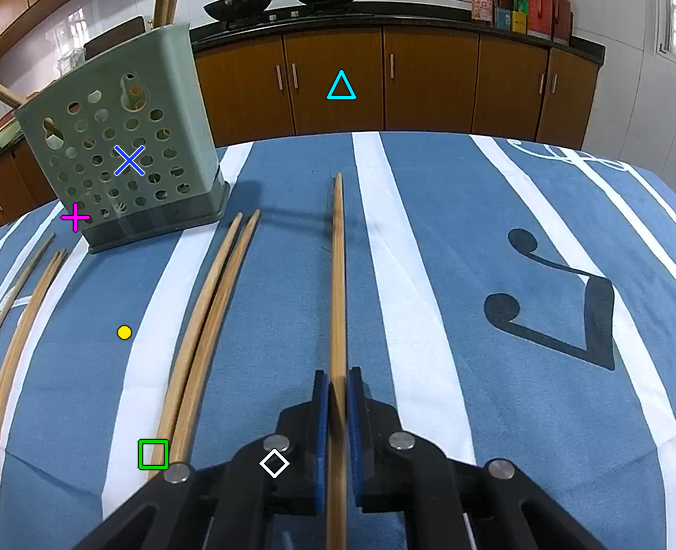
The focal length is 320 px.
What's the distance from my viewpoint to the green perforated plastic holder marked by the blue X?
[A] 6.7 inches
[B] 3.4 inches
A
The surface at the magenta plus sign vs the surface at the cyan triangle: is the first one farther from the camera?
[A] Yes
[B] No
B
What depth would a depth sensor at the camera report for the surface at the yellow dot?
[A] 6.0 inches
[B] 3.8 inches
A
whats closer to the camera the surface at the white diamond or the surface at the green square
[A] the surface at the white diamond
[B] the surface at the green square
A
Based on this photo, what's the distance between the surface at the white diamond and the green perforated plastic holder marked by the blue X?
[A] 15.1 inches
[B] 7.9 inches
B
